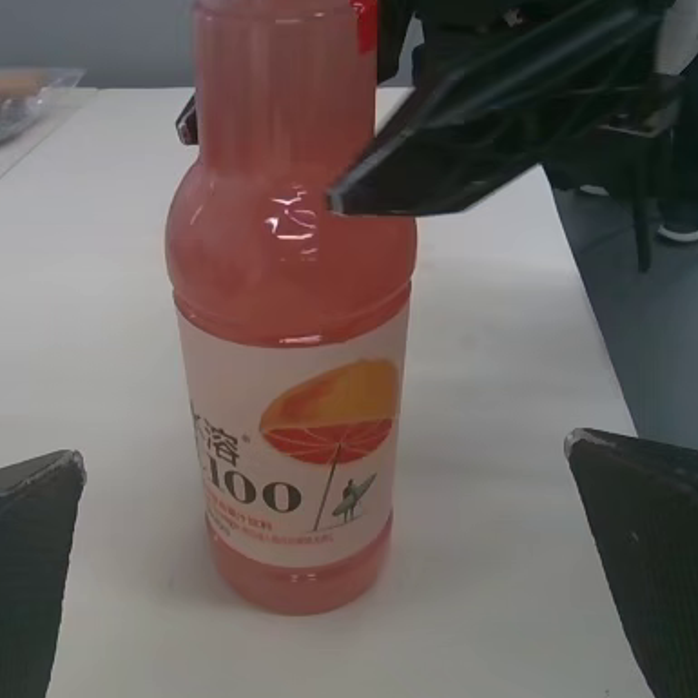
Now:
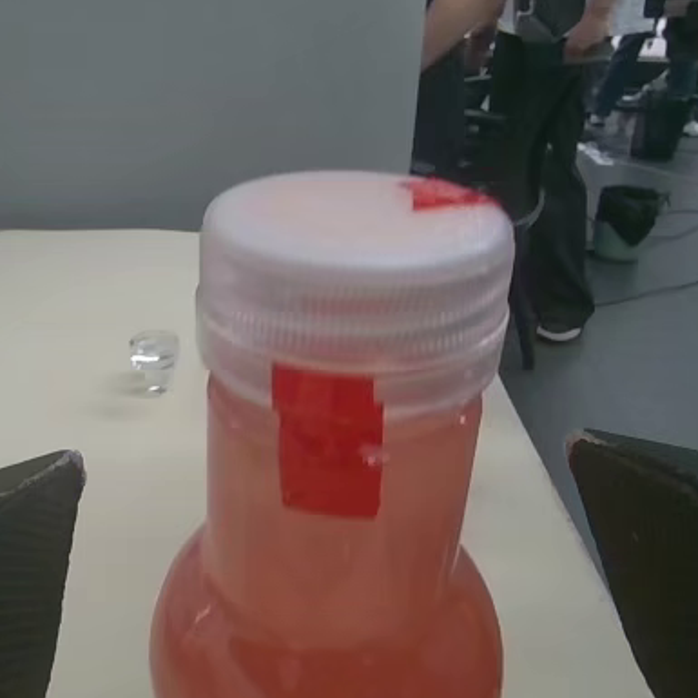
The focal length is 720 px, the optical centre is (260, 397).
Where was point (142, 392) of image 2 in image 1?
hidden
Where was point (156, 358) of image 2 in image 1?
hidden
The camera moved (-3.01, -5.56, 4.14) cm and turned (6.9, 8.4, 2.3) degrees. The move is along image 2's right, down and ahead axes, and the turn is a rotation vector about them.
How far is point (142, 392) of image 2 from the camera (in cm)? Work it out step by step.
Same point in image 1: hidden, so can't triangulate
Estimated depth ≈ 40.9 cm
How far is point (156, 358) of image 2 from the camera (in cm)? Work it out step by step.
Same point in image 1: hidden, so can't triangulate
Estimated depth ≈ 40.9 cm
